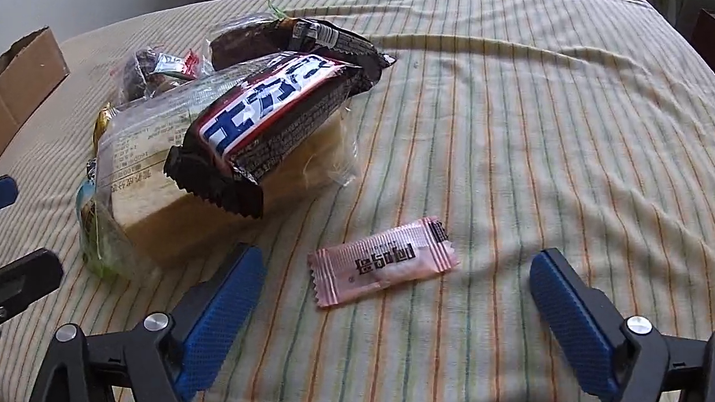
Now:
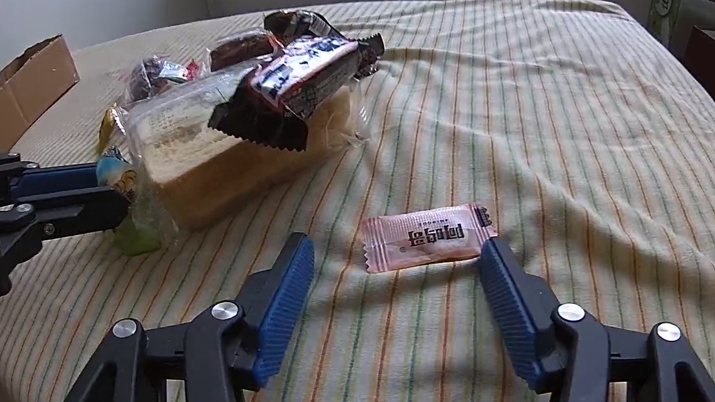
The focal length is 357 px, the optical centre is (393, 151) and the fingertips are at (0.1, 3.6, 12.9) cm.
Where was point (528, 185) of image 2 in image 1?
[569, 196]
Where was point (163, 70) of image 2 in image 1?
[159, 64]
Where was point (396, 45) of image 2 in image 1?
[413, 31]
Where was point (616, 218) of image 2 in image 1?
[654, 231]
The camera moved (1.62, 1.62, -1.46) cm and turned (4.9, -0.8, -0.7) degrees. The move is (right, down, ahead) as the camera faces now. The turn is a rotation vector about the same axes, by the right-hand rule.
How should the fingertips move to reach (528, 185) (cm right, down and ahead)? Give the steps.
Same point in image 1: (569, 196)
Lens distortion: too large to triangulate
Estimated depth: about 14.3 cm
Right of the camera: about 5.7 cm
Down from the camera: about 1.4 cm
Offset = (right, down, depth) - fingertips = (5.7, 1.4, 14.3) - (0.1, 3.6, 12.9) = (5.6, -2.2, 1.4) cm
Between the fingers? no
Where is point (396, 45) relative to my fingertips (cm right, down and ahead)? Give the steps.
Same point in image 1: (413, 31)
Lens distortion: small
With the camera's turn undone = (413, 31) rotated by (-4.9, 0.8, 0.7) degrees = (419, 64)
Parallax in x = 419 - 396 = 23 px
Pixels from centre = 419 - 393 = 26 px
Depth = (focal length * move right - pixels from centre * move ahead) / parallax = (357 * 1.62 - 26 * (-1.46)) / 23 = (578.34 - (-37.96)) / 23 = 616.3 / 23 = 26.8 cm
Right of the camera: about 0.2 cm
Down from the camera: about -8.2 cm
Offset = (right, down, depth) - fingertips = (0.2, -8.2, 26.8) - (0.1, 3.6, 12.9) = (0.1, -11.8, 13.9) cm
Between the fingers? no
